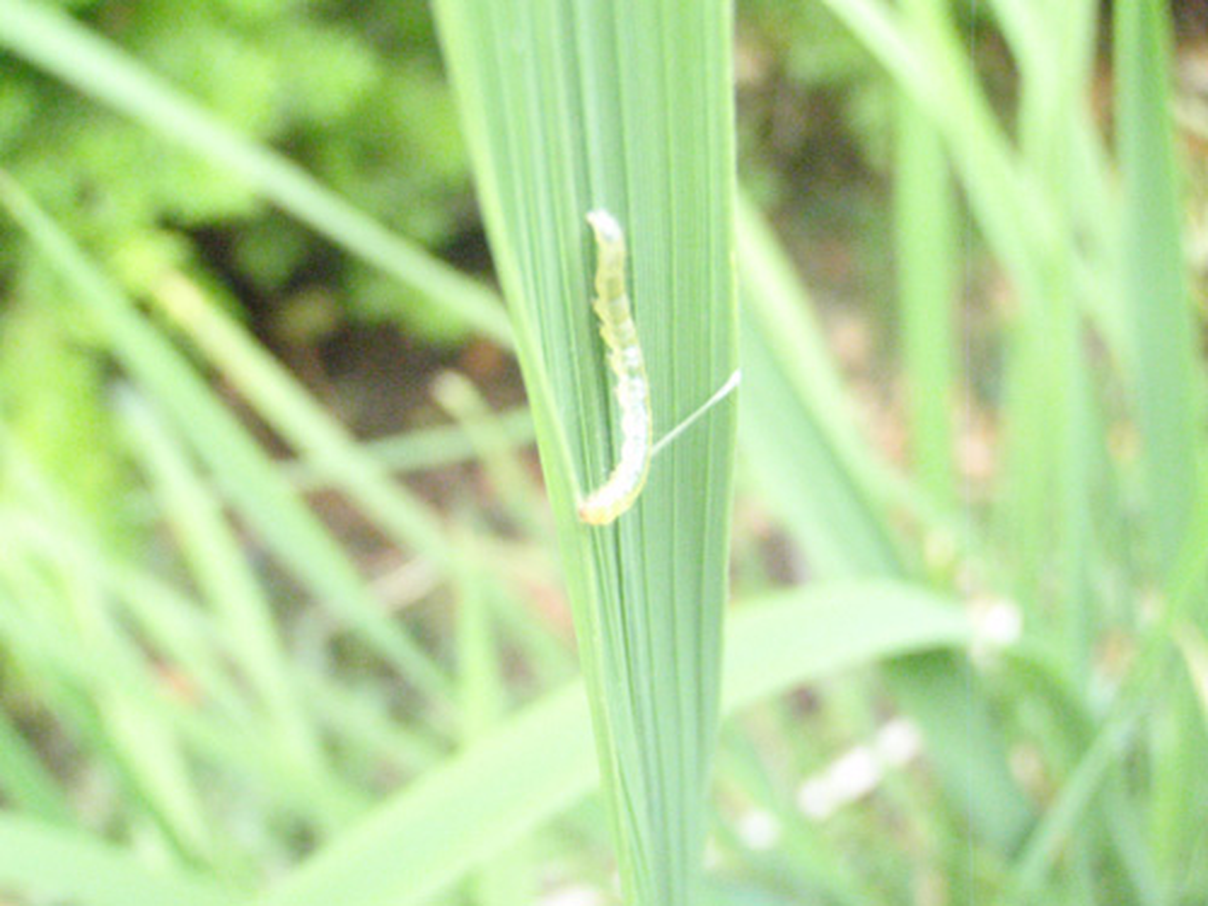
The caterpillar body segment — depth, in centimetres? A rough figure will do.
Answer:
Approximately 11 cm
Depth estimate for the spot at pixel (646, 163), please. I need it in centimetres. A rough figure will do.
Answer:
Approximately 11 cm
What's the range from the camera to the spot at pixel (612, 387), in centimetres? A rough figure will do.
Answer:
Approximately 11 cm
